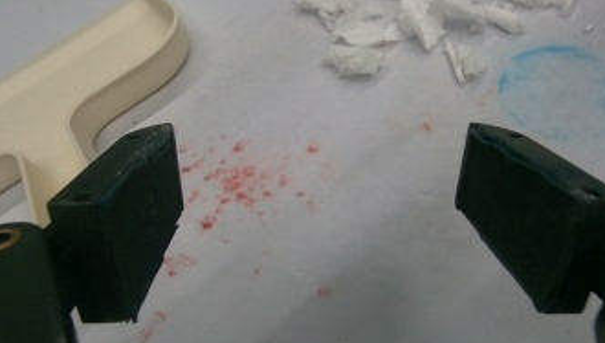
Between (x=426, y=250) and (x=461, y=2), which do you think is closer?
(x=426, y=250)

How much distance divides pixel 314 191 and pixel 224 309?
0.05m

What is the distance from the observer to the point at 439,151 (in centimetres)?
14.8

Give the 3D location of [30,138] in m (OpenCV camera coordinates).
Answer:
(-0.141, -0.017, 0.203)

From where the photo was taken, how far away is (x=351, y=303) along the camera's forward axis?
0.408ft

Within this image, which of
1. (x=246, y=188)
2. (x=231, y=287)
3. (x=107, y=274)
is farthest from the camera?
(x=246, y=188)

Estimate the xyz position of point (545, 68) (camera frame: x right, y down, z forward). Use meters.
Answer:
(0.097, -0.041, 0.159)

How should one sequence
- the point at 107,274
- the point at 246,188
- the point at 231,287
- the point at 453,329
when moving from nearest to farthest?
the point at 107,274, the point at 453,329, the point at 231,287, the point at 246,188

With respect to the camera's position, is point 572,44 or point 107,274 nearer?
point 107,274

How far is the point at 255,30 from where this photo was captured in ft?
0.71

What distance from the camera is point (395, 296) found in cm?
12.3

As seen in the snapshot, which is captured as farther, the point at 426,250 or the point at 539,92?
the point at 539,92

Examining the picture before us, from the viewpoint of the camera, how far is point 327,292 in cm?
12.8

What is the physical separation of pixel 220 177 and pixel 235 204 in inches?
0.63

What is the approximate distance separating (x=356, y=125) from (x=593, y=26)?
0.11 metres

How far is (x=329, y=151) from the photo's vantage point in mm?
159

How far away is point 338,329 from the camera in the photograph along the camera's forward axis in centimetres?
12.1

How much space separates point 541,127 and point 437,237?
0.06 meters

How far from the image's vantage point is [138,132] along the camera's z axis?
4.02 inches

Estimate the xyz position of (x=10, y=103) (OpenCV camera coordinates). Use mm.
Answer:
(-168, -39, 225)

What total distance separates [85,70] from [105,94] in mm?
58

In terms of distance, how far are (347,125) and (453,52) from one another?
5.8 centimetres

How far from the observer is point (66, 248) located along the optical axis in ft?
0.24
